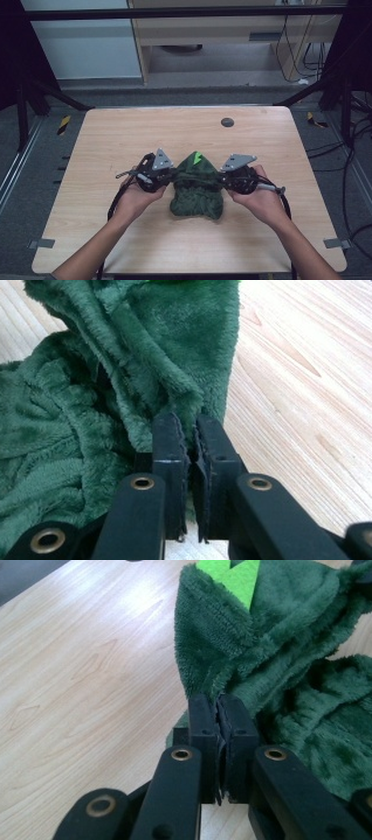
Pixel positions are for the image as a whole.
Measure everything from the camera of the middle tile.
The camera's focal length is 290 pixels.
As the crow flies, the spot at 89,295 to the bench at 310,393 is twenty centimetres.
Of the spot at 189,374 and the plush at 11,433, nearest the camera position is the spot at 189,374.
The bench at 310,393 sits twenty-five centimetres from the camera.
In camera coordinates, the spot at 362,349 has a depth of twenty-nine centimetres.
